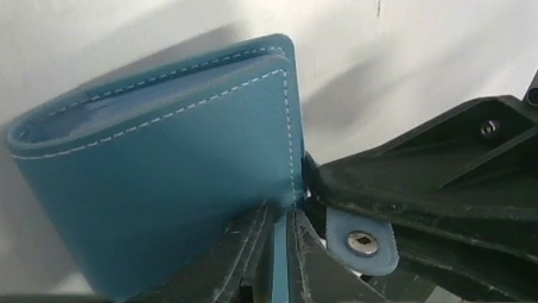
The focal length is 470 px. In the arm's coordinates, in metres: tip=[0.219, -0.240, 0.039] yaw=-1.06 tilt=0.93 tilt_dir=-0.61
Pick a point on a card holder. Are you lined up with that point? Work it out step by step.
Card holder: at (139, 164)
Spot straight below the gripper: (201, 177)
Offset right in the picture ≈ -0.037 m
Offset up in the picture ≈ 0.031 m
Picture right, in the arm's axes = (cos(yaw), sin(yaw)) = (cos(-1.06), sin(-1.06)) = (0.489, -0.872)
Picture up, in the arm's axes = (-sin(yaw), cos(yaw)) = (0.872, 0.489)
Move = offset right · picture right + offset up · picture up = -0.037 · (0.489, -0.872) + 0.031 · (0.872, 0.489) = (0.009, 0.047) m
Goal = tip + move = (0.219, -0.240) + (0.009, 0.047) = (0.228, -0.193) m
Length of the move = √(0.009² + 0.047²) = 0.048 m
Lined up (within 0.02 m)? 0.048 ≥ 0.02, so no
